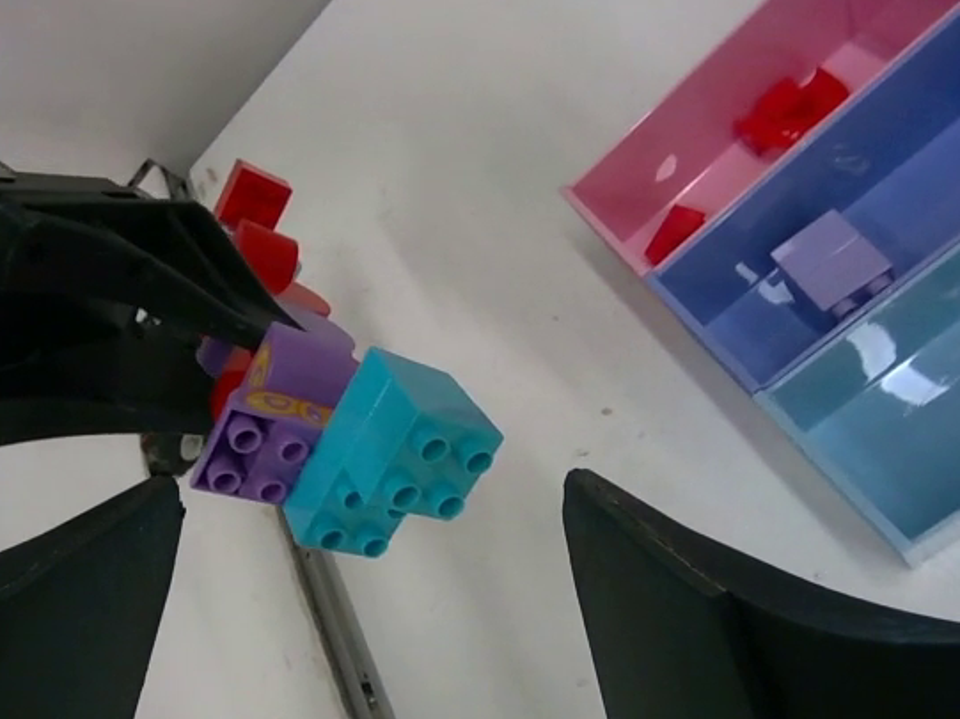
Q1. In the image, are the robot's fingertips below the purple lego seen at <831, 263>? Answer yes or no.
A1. yes

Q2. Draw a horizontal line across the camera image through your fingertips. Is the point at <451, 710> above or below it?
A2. below

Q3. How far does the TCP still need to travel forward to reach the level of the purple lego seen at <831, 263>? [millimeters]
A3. approximately 161 millimeters

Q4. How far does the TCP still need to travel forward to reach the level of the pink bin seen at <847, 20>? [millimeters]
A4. approximately 289 millimeters

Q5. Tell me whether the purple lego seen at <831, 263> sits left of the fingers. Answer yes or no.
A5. no

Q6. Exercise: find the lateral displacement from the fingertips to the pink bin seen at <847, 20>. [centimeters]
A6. right 23.5 centimeters

